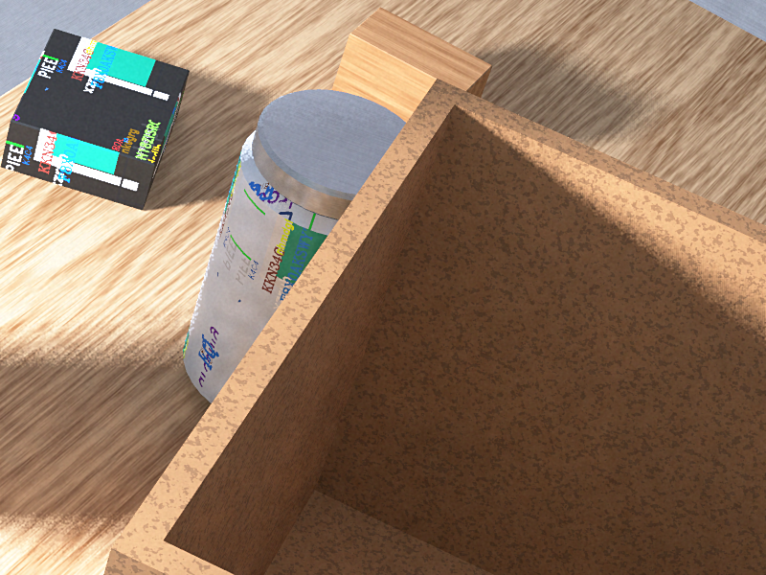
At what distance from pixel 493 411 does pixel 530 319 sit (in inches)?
2.06

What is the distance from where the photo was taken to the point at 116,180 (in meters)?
1.15

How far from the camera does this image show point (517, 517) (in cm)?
101.0

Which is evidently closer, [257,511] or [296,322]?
[296,322]

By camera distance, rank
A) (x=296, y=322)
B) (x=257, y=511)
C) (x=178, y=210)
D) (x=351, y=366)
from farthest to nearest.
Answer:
(x=178, y=210)
(x=351, y=366)
(x=257, y=511)
(x=296, y=322)

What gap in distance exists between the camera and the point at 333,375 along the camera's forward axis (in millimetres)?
919

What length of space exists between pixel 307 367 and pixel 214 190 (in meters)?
0.37

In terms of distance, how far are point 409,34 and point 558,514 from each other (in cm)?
35.4

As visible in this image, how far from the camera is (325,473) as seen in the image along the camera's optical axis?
103.4cm

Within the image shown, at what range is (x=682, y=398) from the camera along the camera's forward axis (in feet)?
3.10

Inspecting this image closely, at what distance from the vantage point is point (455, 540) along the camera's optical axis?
1029 mm

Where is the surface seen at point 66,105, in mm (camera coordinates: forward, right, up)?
(1160, -157, 90)

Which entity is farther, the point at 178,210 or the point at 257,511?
the point at 178,210

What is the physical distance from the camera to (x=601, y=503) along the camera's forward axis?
0.99m

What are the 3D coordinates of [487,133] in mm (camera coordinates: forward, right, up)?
(910, 41, 60)

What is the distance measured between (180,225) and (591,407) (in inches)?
11.13

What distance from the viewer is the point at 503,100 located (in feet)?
4.35

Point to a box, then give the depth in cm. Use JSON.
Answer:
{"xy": [95, 119], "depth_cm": 115.8}
